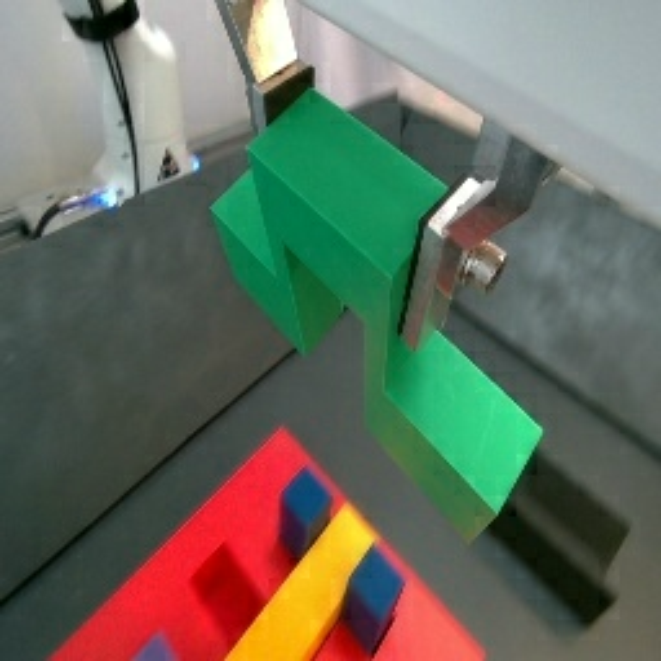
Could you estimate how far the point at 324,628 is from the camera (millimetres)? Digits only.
291
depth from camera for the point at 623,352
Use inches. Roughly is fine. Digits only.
21
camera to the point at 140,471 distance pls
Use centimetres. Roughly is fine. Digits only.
42
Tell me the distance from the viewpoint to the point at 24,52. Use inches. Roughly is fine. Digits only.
27
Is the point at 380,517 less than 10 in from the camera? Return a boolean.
False
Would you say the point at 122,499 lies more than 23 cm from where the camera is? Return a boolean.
True
